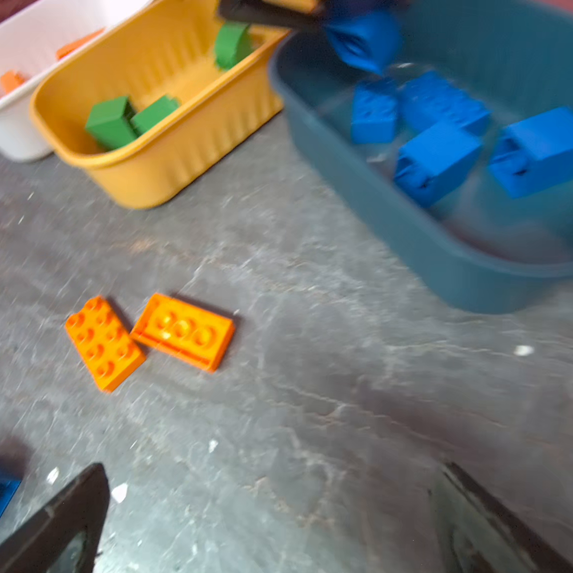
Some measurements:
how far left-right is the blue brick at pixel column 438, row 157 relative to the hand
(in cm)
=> 11.4 to the right
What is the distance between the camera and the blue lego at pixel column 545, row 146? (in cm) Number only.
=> 20.2
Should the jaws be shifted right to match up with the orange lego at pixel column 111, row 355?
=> no
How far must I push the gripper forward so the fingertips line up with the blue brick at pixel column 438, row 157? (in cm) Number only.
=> 16.5
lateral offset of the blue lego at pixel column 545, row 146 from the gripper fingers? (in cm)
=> 17.2 to the right
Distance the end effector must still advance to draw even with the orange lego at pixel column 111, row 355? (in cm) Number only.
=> 12.5
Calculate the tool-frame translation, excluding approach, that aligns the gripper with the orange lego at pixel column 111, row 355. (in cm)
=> 10.0 to the left, 5.1 down
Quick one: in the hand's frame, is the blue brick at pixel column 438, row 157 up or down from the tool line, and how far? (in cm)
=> 6.2 up
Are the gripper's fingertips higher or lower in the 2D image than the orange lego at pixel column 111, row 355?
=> lower
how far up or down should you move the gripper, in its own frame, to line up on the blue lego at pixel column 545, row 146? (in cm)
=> 6.9 up
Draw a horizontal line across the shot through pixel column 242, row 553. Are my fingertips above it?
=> yes
